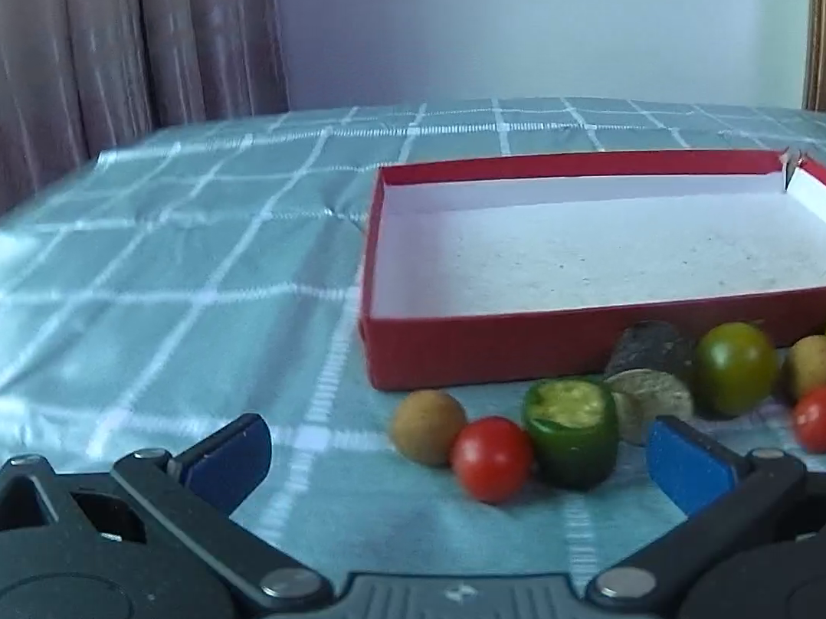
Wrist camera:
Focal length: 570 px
The estimated width of the red cherry tomato is 1 inch.
Along the camera's viewing axis, the cut green pepper is 6 inches out.
distance from the cut green pepper at (571, 430) to the red cherry tomato at (491, 458) is roughly 1 inch
